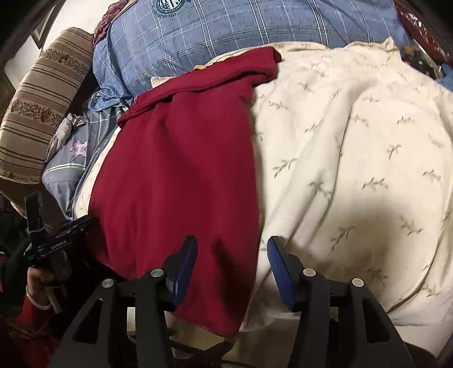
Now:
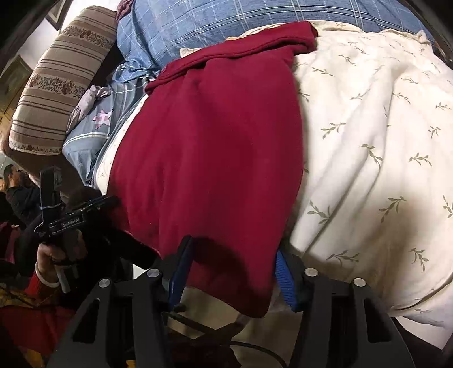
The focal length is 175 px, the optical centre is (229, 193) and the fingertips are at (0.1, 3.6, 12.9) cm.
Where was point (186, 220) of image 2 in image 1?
[159, 254]
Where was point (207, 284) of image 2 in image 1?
[184, 310]
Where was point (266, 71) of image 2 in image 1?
[224, 108]
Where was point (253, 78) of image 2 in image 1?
[213, 115]
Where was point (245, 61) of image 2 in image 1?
[207, 95]
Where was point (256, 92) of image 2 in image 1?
[213, 134]
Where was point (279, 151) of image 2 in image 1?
[232, 195]
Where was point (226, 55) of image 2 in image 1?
[190, 89]
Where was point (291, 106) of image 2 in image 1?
[245, 148]
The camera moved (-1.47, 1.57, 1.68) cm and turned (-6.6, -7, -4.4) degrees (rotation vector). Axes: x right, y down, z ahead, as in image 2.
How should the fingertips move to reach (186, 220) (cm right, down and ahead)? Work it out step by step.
Same point in image 1: (159, 254)
Lens distortion: too large to triangulate
Estimated depth ≈ 13.1 cm
Right of the camera = (x − centre x) × depth ÷ focal length = (186 − 229) × 13.1 ÷ 175 = -3.2 cm
Down from the camera = (y − centre y) × depth ÷ focal length = (220 − 193) × 13.1 ÷ 175 = 2.0 cm
Offset = (right, down, depth) − fingertips = (-3.2, 2.0, 13.1) − (0.1, 3.6, 12.9) = (-3.3, -1.6, 0.2) cm
Is that point where the fingertips would close? maybe
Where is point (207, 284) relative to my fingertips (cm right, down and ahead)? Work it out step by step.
Same point in image 1: (184, 310)
Lens distortion: too large to triangulate
Estimated depth ≈ 12.3 cm
Right of the camera ≈ -1.7 cm
Down from the camera ≈ 7.2 cm
Offset = (right, down, depth) − fingertips = (-1.7, 7.2, 12.3) − (0.1, 3.6, 12.9) = (-1.8, 3.6, -0.6) cm
Is that point where the fingertips would close? no
